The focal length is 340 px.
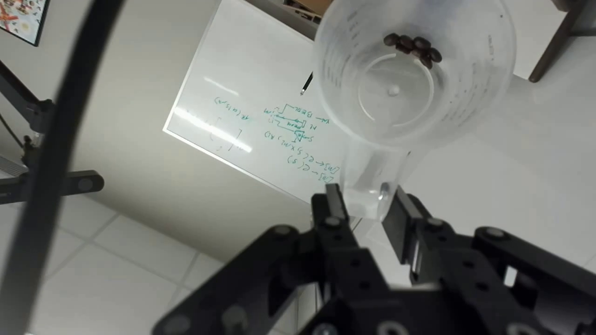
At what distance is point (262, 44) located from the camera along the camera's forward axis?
193.0 centimetres

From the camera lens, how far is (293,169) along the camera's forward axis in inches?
88.05

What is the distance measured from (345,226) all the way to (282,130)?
2.03 m

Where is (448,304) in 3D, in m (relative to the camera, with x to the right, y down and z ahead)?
(0.040, 0.036, 0.092)

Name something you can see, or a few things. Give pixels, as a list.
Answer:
- jug [396,116]

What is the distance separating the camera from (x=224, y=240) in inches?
102.96

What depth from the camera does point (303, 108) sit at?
6.755ft

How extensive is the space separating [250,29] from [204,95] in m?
0.49

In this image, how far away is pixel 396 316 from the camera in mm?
77

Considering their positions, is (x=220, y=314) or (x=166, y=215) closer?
(x=220, y=314)

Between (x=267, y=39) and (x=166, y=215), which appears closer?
(x=267, y=39)

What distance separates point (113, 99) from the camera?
87.06 inches

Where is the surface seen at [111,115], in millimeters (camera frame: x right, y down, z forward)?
(-1239, -353, 2252)

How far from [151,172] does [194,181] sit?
1.014 feet

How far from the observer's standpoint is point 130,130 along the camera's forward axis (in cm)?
229.2

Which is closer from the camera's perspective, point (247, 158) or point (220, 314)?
point (220, 314)

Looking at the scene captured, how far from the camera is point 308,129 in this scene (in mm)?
2108

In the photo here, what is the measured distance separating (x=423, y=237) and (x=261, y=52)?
1.97m
